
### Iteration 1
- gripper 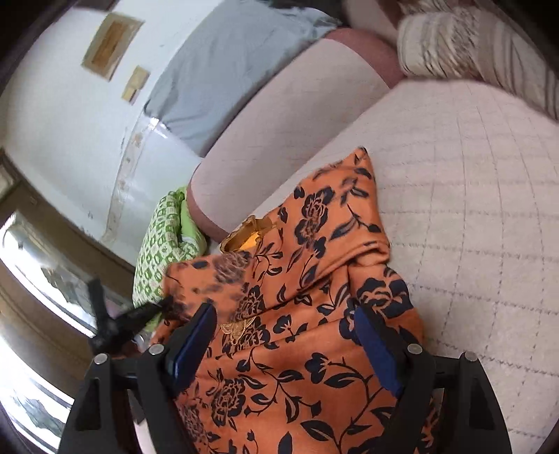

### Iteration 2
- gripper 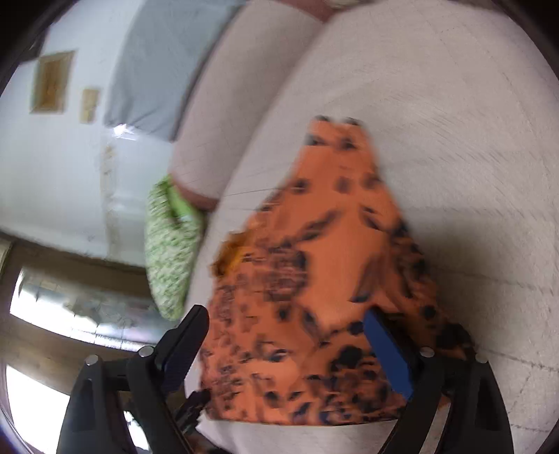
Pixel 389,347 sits 3.1 inches from the camera.
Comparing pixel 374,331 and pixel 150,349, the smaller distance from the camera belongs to pixel 150,349.
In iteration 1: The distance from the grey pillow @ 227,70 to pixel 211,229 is 20.4 inches.
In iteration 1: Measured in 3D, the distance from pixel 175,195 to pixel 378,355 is 30.4 inches.
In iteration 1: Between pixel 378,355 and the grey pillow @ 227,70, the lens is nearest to pixel 378,355.
